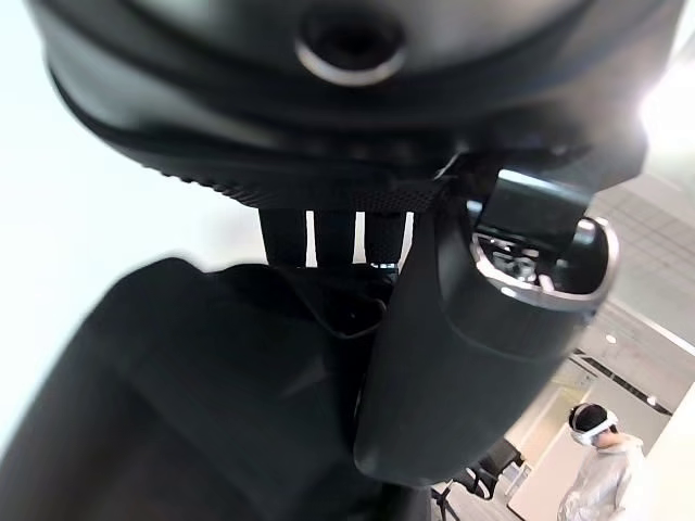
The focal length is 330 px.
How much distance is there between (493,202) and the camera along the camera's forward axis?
61mm

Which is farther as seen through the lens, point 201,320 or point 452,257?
point 201,320

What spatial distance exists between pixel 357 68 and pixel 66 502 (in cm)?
13.1

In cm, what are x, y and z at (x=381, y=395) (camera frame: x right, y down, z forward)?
(0.5, 3.3, 8.9)

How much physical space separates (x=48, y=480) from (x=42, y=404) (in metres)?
0.025

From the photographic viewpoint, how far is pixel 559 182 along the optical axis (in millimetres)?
59

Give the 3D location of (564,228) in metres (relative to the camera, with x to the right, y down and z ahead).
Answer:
(0.039, -0.009, 0.064)

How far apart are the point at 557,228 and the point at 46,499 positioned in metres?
0.147

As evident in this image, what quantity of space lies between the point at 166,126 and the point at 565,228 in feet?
0.256

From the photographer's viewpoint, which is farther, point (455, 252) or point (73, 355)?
point (73, 355)

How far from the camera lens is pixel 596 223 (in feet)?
0.214

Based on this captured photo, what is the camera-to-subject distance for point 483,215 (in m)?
0.062

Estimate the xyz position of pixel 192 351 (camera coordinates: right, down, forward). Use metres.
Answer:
(-0.053, 0.024, 0.102)

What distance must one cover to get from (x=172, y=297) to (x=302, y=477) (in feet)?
0.230

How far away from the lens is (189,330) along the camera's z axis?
0.343 feet

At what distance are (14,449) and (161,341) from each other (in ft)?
0.176

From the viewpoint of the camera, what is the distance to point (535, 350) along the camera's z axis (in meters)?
0.064

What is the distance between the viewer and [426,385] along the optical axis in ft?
0.252

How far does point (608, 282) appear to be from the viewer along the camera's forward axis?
6.1 centimetres

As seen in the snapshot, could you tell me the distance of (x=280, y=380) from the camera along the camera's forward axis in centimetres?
10.3

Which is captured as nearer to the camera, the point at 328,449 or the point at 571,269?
the point at 571,269
